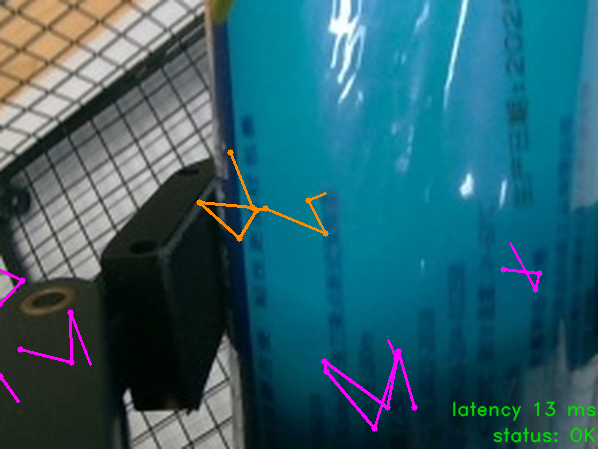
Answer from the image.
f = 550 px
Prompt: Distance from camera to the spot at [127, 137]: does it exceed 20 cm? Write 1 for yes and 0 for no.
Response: 1

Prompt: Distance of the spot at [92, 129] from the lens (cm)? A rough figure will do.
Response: The depth is 25 cm.

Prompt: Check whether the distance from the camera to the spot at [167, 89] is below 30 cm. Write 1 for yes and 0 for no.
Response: 1

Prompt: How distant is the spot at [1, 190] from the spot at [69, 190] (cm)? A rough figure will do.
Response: I'd say 3 cm.

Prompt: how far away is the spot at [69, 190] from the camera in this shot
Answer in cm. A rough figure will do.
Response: That's 26 cm.

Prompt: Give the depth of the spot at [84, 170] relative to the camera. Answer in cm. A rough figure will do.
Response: It's about 25 cm away.

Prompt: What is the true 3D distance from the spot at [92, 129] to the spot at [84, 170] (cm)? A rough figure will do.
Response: About 2 cm apart.

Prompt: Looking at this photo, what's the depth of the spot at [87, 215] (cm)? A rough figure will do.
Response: Roughly 25 cm.

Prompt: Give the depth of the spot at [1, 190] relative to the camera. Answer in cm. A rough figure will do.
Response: Roughly 26 cm from the viewpoint.

